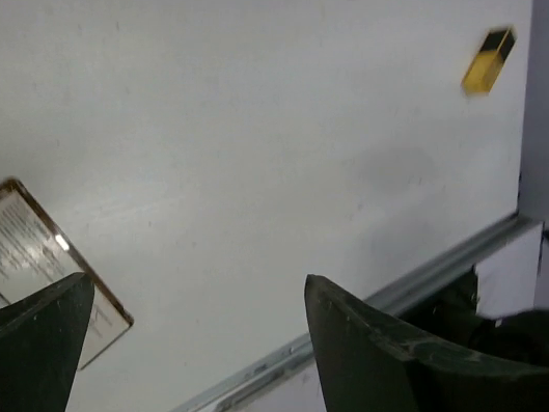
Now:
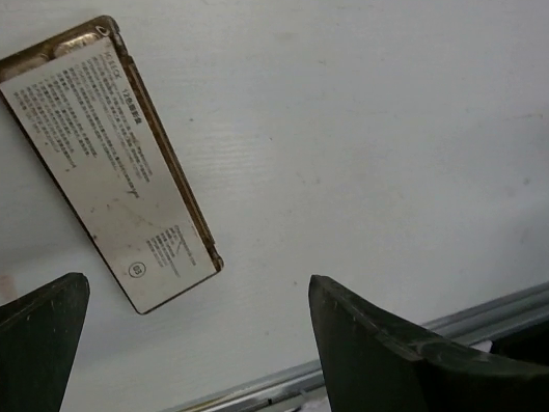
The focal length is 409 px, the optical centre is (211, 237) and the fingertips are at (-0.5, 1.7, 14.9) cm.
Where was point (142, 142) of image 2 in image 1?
[54, 251]
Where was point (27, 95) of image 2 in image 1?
out of view
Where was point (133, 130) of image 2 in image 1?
[46, 244]
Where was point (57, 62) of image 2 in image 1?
out of view
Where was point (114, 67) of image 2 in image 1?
[24, 208]
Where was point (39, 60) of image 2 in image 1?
out of view
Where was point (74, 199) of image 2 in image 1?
[11, 299]
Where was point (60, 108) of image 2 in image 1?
out of view
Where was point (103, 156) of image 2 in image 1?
[27, 266]
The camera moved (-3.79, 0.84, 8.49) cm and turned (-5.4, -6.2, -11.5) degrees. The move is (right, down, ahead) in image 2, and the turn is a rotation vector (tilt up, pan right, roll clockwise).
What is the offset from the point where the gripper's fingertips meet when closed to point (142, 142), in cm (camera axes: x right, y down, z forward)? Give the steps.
Same point in image 1: (54, 251)
Lens distortion: small
Without the rotation = (54, 251) rotated by (5.4, 6.2, 11.5) degrees = (106, 186)
Shift in y = 186 - 142 = 44 px
Pixels from centre = 186 - 237 = -51 px
Depth = (focal length * move down - pixels from centre * move ahead) / shift = (409 * 0.84 - (-51) * 8.49) / 44 = (343.56 - (-432.99)) / 44 = 776.55 / 44 = 17.6 cm
Right of the camera = (x - centre x) * depth / focal length = (142 - 211) * 17.6 / 409 = -3.0 cm
Down from the camera = (y - centre y) * depth / focal length = (142 - 237) * 17.6 / 409 = -4.1 cm
Offset = (right, down, depth) - fingertips = (-3.0, -4.1, 17.6) - (-0.5, 1.7, 14.9) = (-2.5, -5.8, 2.7) cm
Would closing now pinch that exact spot? no
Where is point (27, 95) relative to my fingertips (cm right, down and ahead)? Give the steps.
Same point in image 1: out of view, so can't triangulate
Estimated depth ~ 15.3 cm
Right of the camera = (x - centre x) * depth / focal length = (27 - 211) * 15.3 / 409 = -6.9 cm
Down from the camera = (y - centre y) * depth / focal length = (95 - 237) * 15.3 / 409 = -5.3 cm
Offset = (right, down, depth) - fingertips = (-6.9, -5.3, 15.3) - (-0.5, 1.7, 14.9) = (-6.4, -7.0, 0.4) cm
Would closing now pinch that exact spot? no
